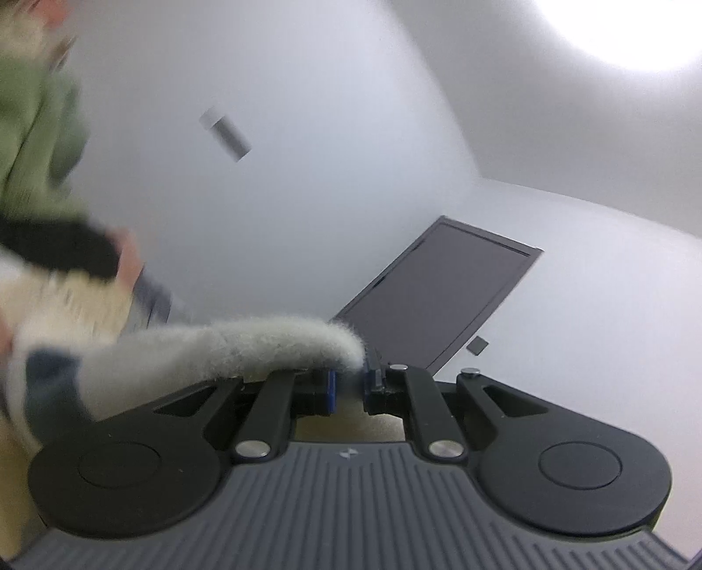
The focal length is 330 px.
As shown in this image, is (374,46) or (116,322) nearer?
(116,322)

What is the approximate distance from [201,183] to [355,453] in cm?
192.6

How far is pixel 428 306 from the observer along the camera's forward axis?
1890 mm

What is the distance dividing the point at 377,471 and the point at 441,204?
255.3 centimetres

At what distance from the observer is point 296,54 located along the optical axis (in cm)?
163.6

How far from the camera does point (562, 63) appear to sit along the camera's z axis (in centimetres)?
124.4

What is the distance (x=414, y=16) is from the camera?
166.0 cm

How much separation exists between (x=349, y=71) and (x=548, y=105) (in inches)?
50.38

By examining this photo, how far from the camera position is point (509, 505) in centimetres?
4.1

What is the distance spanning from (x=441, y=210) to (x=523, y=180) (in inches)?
28.22

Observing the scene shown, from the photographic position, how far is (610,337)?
113.4cm

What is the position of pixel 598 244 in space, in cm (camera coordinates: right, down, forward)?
(142.6, -19.7, 149.4)

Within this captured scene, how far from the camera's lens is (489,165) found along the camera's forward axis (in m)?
2.371

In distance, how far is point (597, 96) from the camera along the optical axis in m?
1.218

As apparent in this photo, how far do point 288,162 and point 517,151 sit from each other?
1612 mm

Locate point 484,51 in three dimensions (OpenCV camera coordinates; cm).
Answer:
(83.1, -142.8, 157.0)

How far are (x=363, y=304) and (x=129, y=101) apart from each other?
2006 mm

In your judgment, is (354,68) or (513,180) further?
(513,180)

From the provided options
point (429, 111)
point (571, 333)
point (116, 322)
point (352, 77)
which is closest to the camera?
point (116, 322)

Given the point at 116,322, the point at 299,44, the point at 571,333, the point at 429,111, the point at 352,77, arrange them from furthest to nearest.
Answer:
the point at 429,111 → the point at 352,77 → the point at 299,44 → the point at 571,333 → the point at 116,322

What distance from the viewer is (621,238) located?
141.4cm

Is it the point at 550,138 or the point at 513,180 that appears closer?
the point at 550,138

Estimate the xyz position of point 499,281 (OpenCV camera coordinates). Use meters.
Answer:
(0.829, 0.018, 1.711)
